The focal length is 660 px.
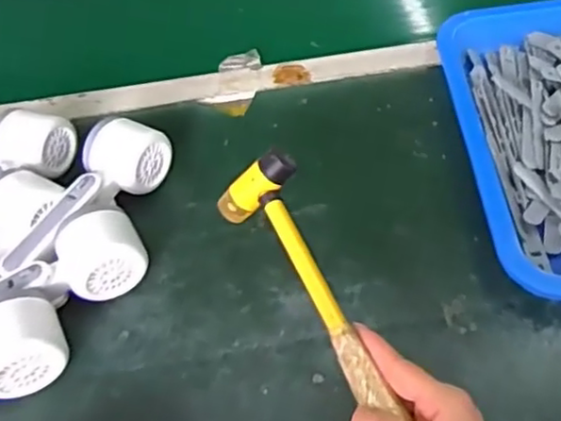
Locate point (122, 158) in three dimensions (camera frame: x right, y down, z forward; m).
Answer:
(-0.131, -0.045, 0.565)

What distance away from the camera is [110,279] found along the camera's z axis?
1.692 feet

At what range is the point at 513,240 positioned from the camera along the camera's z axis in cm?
47.4

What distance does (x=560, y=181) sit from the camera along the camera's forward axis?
49.5cm

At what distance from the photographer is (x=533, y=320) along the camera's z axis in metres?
0.47

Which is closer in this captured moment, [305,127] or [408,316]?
[408,316]

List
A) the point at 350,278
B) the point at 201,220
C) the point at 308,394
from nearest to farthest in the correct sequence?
the point at 308,394, the point at 350,278, the point at 201,220

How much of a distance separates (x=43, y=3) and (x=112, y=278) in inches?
28.23

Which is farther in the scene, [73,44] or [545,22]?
[73,44]

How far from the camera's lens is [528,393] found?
426 mm

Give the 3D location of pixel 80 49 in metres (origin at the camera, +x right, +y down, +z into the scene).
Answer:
(-0.350, -0.285, 1.179)

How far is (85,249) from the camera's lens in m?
0.50

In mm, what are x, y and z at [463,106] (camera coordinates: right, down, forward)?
(161, -91, 560)

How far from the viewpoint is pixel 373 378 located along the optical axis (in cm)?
40.9

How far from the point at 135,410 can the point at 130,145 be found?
0.696 ft

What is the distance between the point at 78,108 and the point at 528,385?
497mm

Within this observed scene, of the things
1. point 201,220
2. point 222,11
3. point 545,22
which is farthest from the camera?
point 222,11

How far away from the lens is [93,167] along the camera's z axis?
0.57 m

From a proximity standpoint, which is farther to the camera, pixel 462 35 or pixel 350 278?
pixel 462 35

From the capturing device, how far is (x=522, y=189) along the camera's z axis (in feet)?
1.68

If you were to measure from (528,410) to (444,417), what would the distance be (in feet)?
0.24

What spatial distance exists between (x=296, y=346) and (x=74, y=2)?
2.737ft

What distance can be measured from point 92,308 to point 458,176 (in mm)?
318
